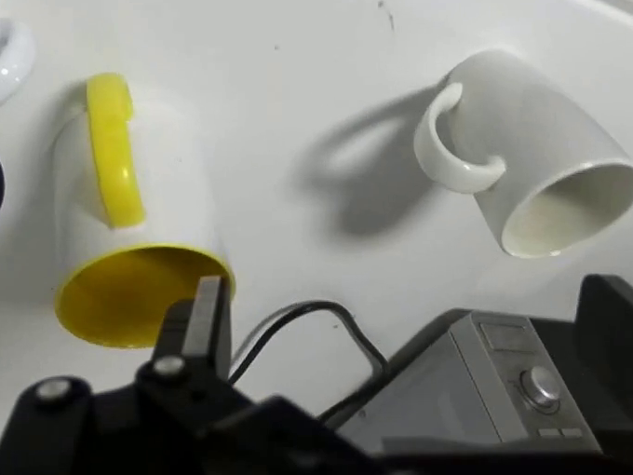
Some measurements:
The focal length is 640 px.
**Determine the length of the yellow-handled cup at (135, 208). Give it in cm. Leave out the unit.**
12.0

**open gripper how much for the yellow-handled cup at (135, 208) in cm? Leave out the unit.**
7.1

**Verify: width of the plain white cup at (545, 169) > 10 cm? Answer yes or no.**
no

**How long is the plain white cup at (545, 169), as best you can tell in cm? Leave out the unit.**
10.7

